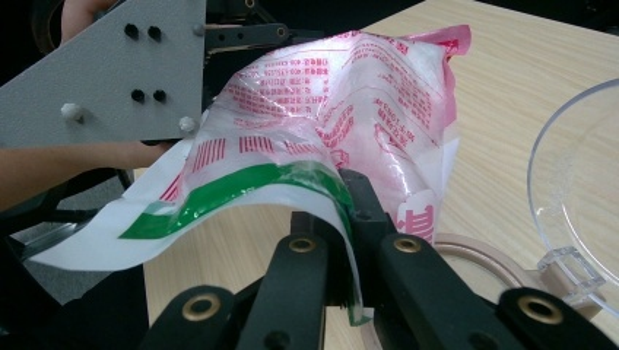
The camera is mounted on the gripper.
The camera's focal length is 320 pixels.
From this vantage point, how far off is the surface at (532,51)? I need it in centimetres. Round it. approximately 40 cm
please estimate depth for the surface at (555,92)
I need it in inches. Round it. approximately 13 in
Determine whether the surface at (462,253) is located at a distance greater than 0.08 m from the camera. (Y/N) Y
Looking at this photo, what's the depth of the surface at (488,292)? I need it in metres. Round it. approximately 0.15 m
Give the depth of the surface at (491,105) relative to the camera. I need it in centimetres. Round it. approximately 35 cm
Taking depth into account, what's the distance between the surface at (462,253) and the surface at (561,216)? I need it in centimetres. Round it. approximately 4 cm
